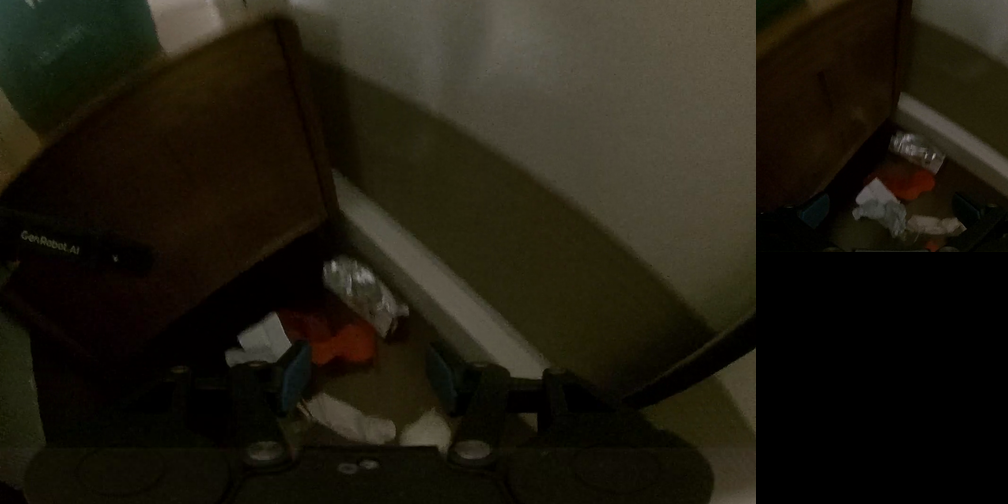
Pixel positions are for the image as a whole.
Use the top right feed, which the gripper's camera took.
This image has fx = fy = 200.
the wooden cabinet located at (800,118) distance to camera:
24 centimeters
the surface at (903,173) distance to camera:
55 centimeters
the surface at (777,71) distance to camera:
17 centimeters
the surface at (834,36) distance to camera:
21 centimeters
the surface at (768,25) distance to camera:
15 centimeters
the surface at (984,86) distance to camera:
40 centimeters
